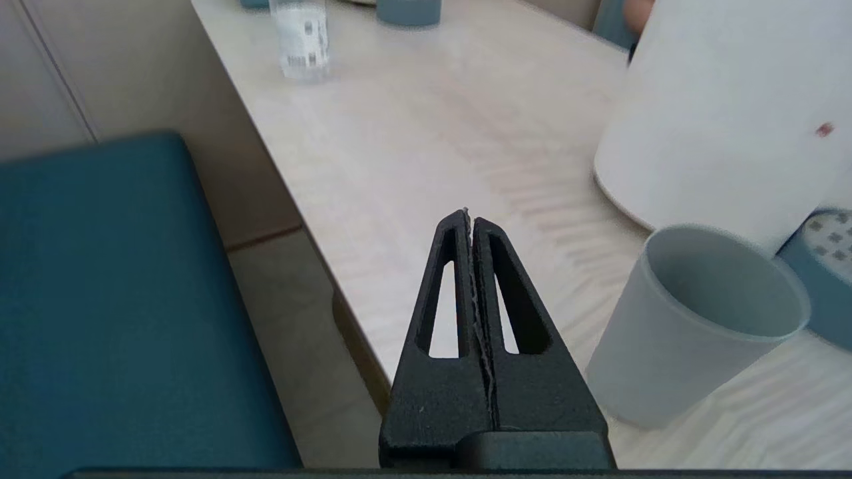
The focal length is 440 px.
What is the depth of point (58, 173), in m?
0.919
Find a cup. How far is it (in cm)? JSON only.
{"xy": [693, 326], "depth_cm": 21.4}
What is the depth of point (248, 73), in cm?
64.3
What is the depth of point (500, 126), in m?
0.566
